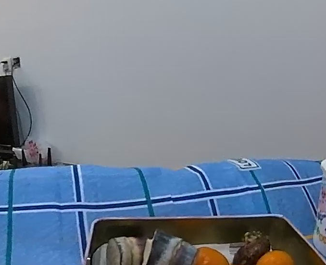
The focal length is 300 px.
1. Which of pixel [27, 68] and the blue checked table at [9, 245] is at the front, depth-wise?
the blue checked table at [9, 245]
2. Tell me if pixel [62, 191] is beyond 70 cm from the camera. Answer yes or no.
no
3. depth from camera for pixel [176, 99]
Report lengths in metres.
1.346 m
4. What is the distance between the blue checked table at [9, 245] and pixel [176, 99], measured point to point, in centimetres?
114.5 cm
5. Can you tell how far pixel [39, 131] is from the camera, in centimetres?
168.1 cm
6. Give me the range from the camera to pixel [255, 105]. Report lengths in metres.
1.218 m
